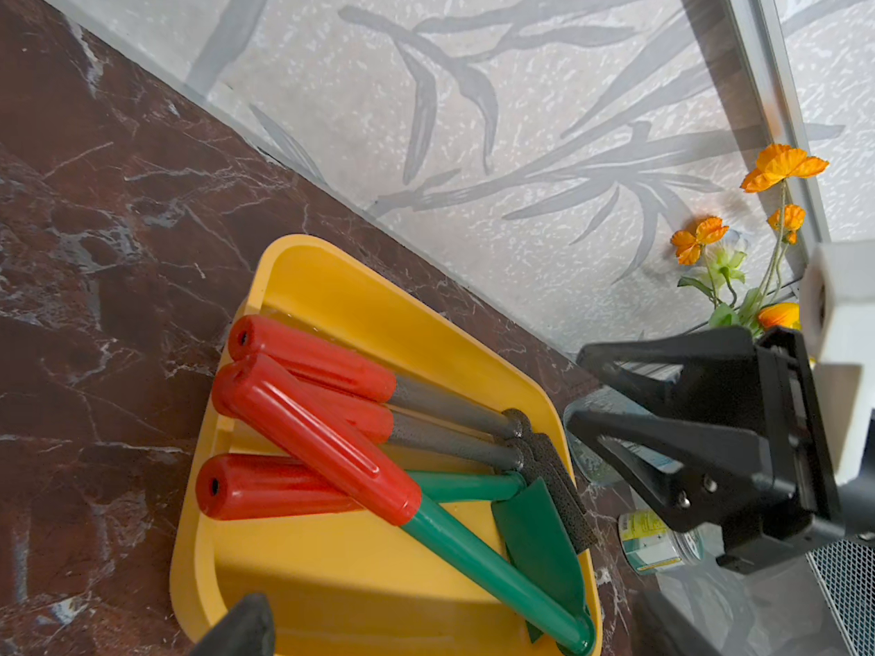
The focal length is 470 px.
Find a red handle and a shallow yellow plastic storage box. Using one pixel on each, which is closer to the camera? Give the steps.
Red handle: at (243, 484), depth ≈ 19.3 cm
Shallow yellow plastic storage box: at (378, 617), depth ≈ 32.2 cm
Depths: 19.3 < 32.2
Closer: red handle
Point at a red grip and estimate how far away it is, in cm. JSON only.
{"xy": [313, 357], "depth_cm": 25.4}
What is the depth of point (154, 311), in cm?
29.4
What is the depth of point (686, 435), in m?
0.202
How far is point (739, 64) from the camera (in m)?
0.472
